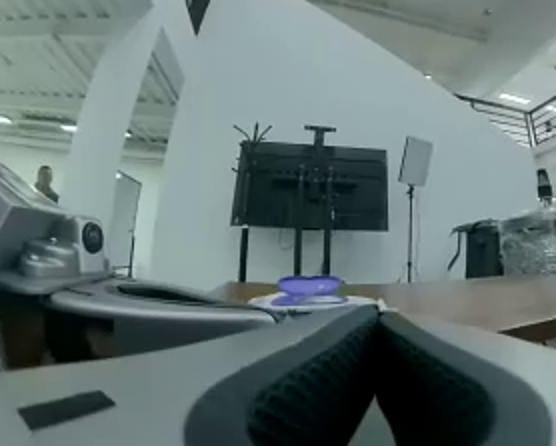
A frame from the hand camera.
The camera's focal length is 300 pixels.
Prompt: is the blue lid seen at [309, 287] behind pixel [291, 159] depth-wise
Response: No.

